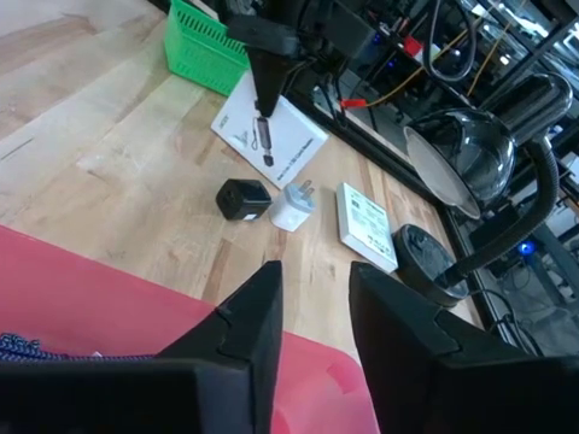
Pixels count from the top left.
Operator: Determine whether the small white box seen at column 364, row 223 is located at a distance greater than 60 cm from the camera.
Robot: no
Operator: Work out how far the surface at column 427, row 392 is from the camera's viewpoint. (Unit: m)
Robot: About 0.064 m from the camera.
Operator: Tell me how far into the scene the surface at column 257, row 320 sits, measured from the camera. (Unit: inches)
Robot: Around 2.8 in.
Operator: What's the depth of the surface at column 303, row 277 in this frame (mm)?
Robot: It's 385 mm away.
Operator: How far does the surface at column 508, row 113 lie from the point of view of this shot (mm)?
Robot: Maybe 396 mm.
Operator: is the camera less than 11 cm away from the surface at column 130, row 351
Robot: no
